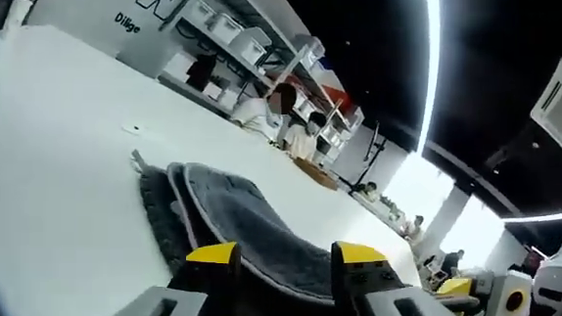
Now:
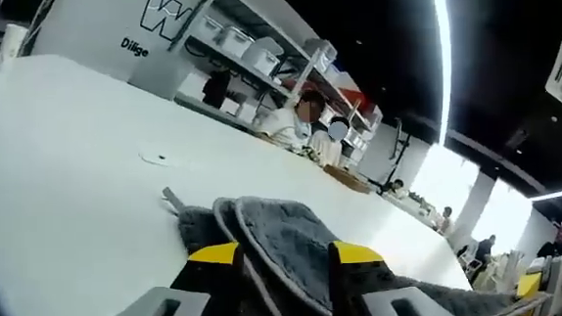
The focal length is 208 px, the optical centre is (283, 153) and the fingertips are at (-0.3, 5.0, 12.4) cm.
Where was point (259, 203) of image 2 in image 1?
[206, 169]
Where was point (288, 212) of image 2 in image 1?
[233, 184]
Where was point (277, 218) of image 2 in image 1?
[223, 187]
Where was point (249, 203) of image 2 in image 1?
[196, 168]
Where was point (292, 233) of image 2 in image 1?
[240, 207]
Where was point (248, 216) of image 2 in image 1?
[191, 177]
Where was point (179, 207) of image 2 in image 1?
[143, 167]
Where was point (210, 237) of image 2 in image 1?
[163, 197]
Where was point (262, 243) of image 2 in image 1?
[206, 207]
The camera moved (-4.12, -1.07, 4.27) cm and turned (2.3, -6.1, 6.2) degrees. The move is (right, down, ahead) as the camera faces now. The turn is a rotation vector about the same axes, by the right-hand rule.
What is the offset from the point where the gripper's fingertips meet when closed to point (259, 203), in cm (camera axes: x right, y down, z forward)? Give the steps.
In image 1: (206, 169)
Lens distortion: too large to triangulate
Depth ~ 20.6 cm
Right of the camera = (x - centre x) * depth / focal length = (259 - 283) * 20.6 / 208 = -2.4 cm
Down from the camera = (y - centre y) * depth / focal length = (203 - 153) * 20.6 / 208 = 5.0 cm
Offset = (right, down, depth) - fingertips = (-2.4, 5.0, 20.6) - (-0.3, 5.0, 12.4) = (-2.1, 0.0, 8.2) cm
Between the fingers? no
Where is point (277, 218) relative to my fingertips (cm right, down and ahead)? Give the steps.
In image 1: (223, 187)
Lens distortion: too large to triangulate
Depth ~ 21.5 cm
Right of the camera ~ -0.7 cm
Down from the camera ~ 6.9 cm
Offset = (right, down, depth) - fingertips = (-0.7, 6.9, 21.5) - (-0.3, 5.0, 12.4) = (-0.4, 1.9, 9.1) cm
Between the fingers? no
